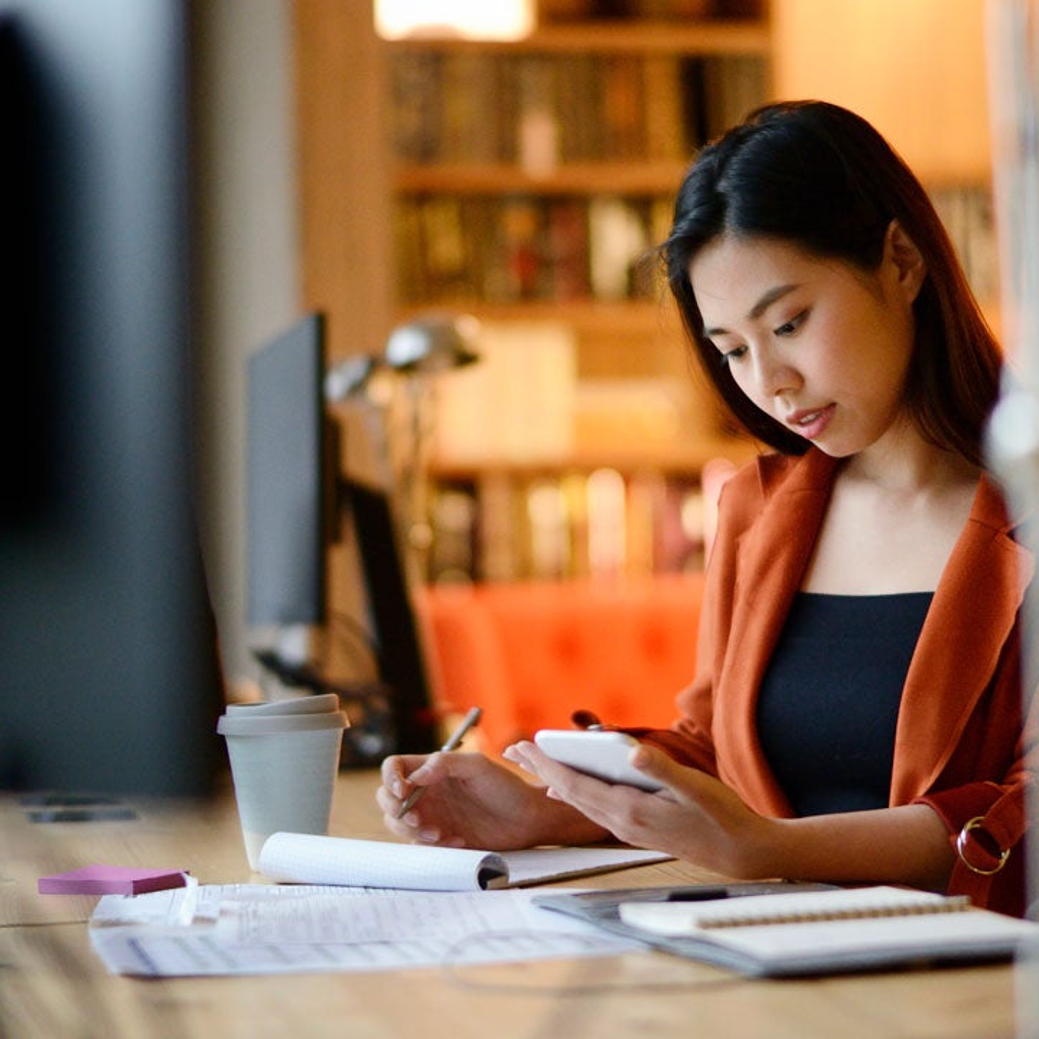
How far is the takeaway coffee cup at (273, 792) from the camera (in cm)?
134.5
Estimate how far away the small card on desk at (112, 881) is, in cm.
117.9
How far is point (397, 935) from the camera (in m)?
1.00
